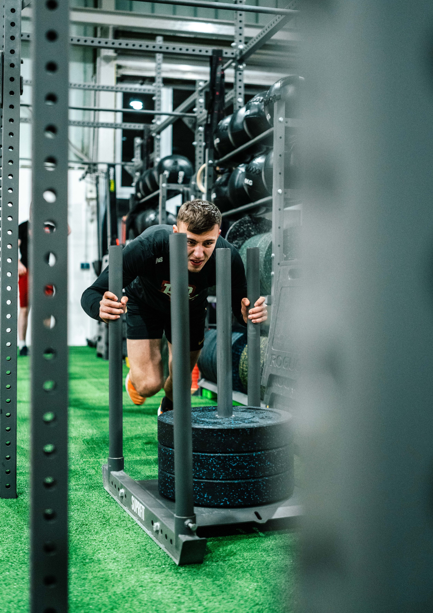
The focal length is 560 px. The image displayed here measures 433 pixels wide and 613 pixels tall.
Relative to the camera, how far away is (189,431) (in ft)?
4.58

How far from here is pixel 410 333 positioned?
44 cm

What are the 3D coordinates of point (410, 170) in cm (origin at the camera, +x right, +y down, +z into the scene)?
(15, -10, 44)

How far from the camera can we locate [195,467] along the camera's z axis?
5.51 feet

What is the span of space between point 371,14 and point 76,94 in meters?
9.12

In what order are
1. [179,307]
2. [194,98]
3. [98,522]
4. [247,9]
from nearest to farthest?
[179,307] → [98,522] → [247,9] → [194,98]

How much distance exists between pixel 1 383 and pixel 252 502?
95 cm

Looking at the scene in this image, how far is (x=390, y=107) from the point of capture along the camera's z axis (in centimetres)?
43

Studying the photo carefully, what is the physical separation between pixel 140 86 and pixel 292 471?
730 cm

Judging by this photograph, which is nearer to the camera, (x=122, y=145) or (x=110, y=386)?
(x=110, y=386)

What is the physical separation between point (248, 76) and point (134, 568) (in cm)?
878

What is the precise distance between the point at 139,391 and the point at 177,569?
161 centimetres

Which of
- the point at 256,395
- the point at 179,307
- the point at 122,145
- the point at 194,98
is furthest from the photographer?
the point at 122,145

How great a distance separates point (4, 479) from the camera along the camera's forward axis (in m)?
1.98

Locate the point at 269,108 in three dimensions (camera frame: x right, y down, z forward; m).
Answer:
(0.31, -1.15, 3.27)

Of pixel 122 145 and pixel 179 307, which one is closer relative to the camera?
pixel 179 307

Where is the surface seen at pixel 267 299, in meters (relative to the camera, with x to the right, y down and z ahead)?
(0.25, -0.03, 2.84)

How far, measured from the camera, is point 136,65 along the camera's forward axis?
8.73 m

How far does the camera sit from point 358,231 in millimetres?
427

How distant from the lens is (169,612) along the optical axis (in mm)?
1202

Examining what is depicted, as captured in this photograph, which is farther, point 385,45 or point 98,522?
point 98,522

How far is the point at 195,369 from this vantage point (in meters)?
4.28

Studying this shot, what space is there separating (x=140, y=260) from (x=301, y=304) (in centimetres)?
188
